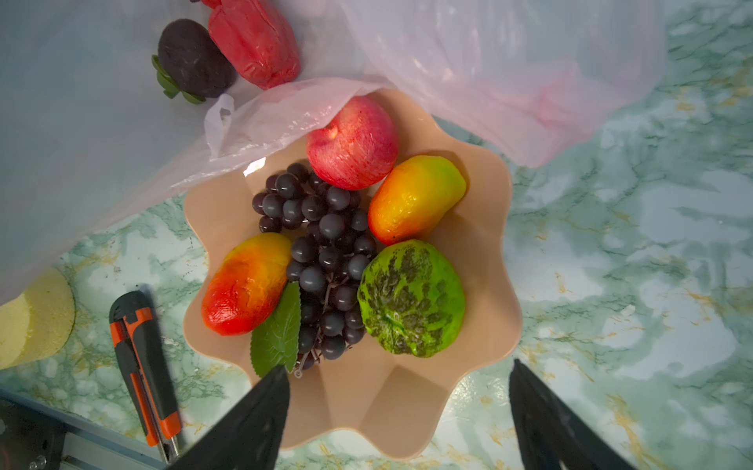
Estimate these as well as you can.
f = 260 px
Is the green fruit near x=411, y=299 a place that the dark fruit near x=195, y=59 reaches by moving closer to the camera or farther from the camera? closer
Getting the salmon bowl near x=407, y=406 to the red fruit near x=254, y=40 means moving it which way on screen, right or left? left
To reach the dark fruit near x=195, y=59, which way would the green fruit near x=411, y=299 need to slide across the image, right or left? left
In this photo, which way must the salmon bowl near x=407, y=406 travel vertically to reach the red fruit near x=254, y=40: up or down? up
Down or up in the picture: which way must the green fruit near x=411, y=299 go to end up at the dark fruit near x=195, y=59? up
